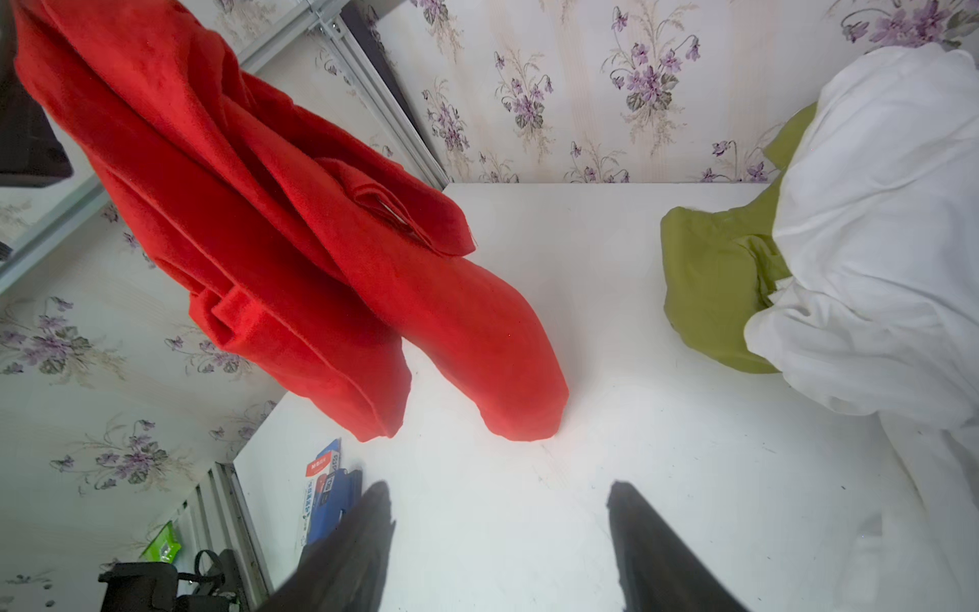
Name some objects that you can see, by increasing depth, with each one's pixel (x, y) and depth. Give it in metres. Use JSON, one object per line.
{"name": "olive green cloth", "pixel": [721, 269], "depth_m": 0.340}
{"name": "green plastic packet", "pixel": [165, 546], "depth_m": 0.560}

